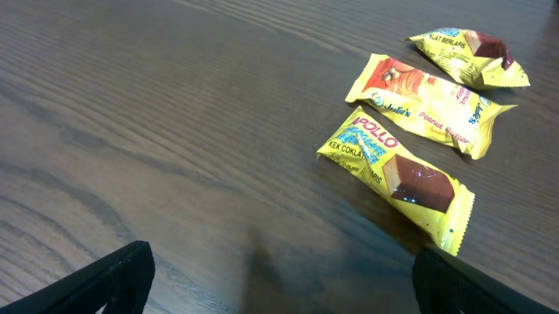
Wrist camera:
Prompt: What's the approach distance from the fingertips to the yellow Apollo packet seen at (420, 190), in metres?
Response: 0.084 metres

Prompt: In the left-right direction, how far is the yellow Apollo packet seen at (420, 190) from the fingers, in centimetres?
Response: Right: 9.1 centimetres

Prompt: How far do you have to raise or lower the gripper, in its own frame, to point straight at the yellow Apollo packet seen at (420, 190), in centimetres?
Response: Down: 2.7 centimetres

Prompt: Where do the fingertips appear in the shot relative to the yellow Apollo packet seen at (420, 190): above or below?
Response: Below

